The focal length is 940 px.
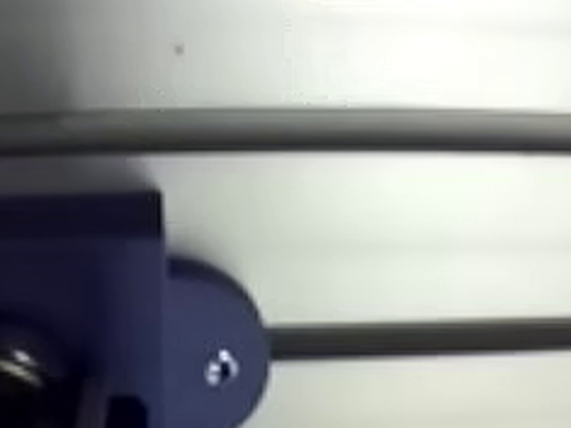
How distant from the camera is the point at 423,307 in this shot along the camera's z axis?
21.1cm

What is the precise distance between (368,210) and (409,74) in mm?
31

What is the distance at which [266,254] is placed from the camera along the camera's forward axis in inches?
7.92

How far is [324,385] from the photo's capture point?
21.6cm

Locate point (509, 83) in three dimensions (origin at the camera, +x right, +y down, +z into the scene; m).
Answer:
(0.048, -0.028, 0.194)

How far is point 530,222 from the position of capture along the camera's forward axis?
0.681 ft

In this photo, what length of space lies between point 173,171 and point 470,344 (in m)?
0.08

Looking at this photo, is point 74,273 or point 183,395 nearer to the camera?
point 74,273

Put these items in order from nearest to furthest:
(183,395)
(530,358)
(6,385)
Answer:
(6,385) < (183,395) < (530,358)

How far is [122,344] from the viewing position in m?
0.18

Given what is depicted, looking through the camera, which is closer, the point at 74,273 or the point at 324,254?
the point at 74,273

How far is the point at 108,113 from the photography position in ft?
0.62

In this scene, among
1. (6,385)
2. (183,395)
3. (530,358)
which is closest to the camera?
(6,385)

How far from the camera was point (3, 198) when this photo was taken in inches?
7.29

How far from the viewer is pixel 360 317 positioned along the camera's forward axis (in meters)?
0.21

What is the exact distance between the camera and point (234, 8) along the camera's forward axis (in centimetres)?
18.1

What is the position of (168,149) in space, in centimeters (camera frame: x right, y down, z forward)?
(-2.4, -1.3, 19.1)

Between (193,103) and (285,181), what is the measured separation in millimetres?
26

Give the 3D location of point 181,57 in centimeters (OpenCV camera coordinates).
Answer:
(-2.0, -3.1, 18.3)

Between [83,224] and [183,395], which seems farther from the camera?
[183,395]

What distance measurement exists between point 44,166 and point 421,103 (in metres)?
0.08

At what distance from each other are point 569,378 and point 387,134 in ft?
0.26

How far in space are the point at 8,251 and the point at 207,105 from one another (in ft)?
0.16
